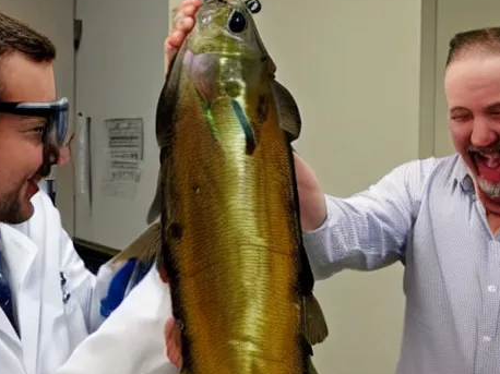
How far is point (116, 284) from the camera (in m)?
1.02
